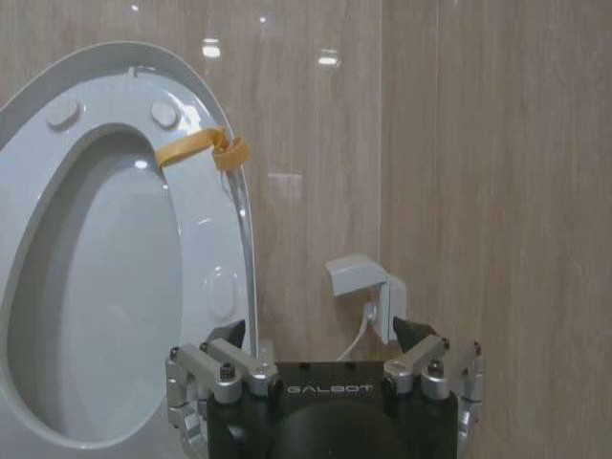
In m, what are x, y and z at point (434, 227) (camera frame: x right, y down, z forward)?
(0.230, -0.008, 0.570)

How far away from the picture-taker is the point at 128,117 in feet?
1.362

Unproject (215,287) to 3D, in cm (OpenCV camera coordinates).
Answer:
(-11.3, 4.9, 37.0)

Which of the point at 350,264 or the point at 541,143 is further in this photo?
the point at 350,264

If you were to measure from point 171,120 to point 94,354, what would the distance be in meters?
0.256

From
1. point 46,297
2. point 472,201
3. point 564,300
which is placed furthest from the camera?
point 472,201

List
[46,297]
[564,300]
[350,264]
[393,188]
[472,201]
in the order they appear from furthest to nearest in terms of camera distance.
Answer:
1. [393,188]
2. [350,264]
3. [472,201]
4. [46,297]
5. [564,300]

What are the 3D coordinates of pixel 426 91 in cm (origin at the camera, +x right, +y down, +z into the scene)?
(22.4, -20.6, 59.8)

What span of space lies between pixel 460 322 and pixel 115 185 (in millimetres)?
544

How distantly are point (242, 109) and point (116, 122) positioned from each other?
0.332m

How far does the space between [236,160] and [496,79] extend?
1.154ft

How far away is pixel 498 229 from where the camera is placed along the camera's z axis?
0.410 metres

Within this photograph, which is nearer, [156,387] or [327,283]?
[156,387]

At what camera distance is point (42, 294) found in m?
0.386

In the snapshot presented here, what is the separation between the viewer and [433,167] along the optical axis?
1.878ft

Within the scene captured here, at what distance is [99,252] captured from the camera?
42.2 cm

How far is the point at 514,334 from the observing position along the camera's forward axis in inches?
15.11

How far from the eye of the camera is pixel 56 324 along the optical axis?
1.301 feet

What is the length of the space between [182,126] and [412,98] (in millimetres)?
467

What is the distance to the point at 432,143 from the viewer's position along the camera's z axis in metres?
0.576

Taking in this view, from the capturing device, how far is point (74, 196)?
16.19 inches

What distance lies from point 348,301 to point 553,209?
44.9 centimetres

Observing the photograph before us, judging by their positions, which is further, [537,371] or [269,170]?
[269,170]
